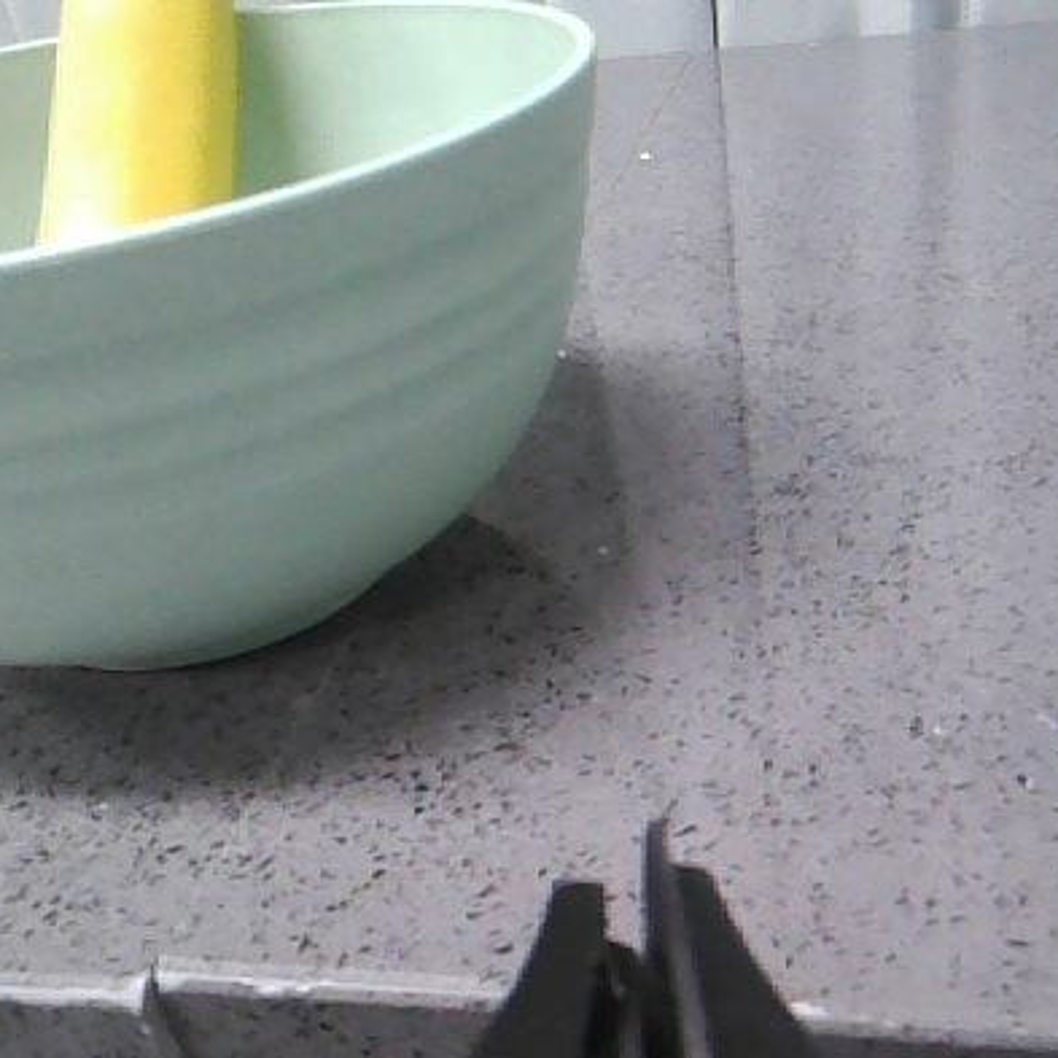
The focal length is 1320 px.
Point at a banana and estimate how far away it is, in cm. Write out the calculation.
Location: (144, 95)
Edge pixels: (52, 122), (235, 122)
Span in pixels = 235 - 52 = 183 px
Actual span ≈ 3.8 cm
Depth = focal length · actual span / span in pixels = 1320 · 3.8 / 183 = 27.4 cm
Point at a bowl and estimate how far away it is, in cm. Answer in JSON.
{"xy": [138, 450], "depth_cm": 19.3}
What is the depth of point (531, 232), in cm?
22.2
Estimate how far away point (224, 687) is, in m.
0.256
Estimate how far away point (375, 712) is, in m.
0.244
